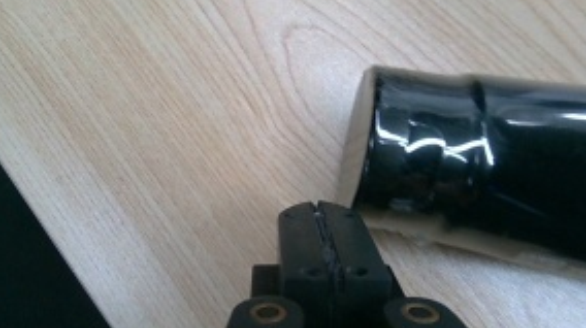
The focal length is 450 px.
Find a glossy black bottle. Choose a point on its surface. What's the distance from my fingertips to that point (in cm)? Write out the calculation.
Where the fingertips would meet: pixel (313, 248), depth ≈ 11.2 cm
Glossy black bottle: pixel (568, 168), depth ≈ 9.7 cm
Forward = object depth - fingertip depth = 9.7 - 11.2 = -1.5 cm
Right of the fingertips ≈ 5.5 cm
Down from the fingertips ≈ -1.9 cm
Straight-line distance = sqrt(forward^2 + right^2 + down^2) = sqrt((-1.5)^2 + 5.5^2 + (-1.9)^2) = 6.0 cm
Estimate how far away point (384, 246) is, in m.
0.13
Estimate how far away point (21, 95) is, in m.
0.15
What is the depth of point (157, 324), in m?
0.14
